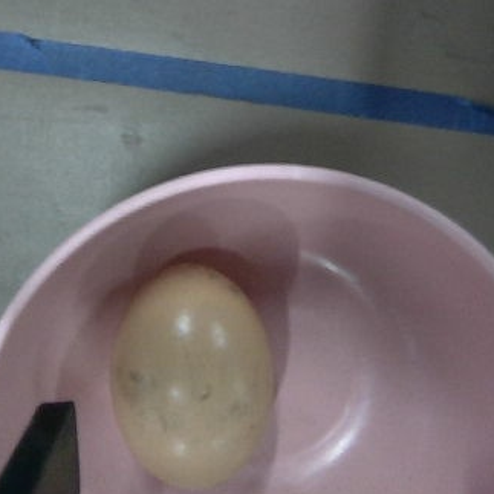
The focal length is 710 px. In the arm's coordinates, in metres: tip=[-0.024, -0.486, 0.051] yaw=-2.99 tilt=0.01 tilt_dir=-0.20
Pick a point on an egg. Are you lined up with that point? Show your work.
Egg: pixel (191, 357)
Where the gripper would land: (281, 377)
Gap right in the picture ≈ -0.022 m
Gap up in the picture ≈ 0.008 m
Picture right, in the arm's axes = (cos(yaw), sin(yaw)) = (cos(-2.99), sin(-2.99)) = (-0.989, -0.151)
Picture up, in the arm's axes = (-sin(yaw), cos(yaw)) = (0.151, -0.989)
Move = gap right · picture right + gap up · picture up = -0.022 · (-0.989, -0.151) + 0.008 · (0.151, -0.989) = (0.023, -0.005) m
Target = tip + move = (-0.024, -0.486) + (0.023, -0.005) = (-0.001, -0.491) m
Length of the move = √(0.023² + (-0.005)²) = 0.024 m
Lined up (within 0.02 m)? 0.024 ≥ 0.02, so no
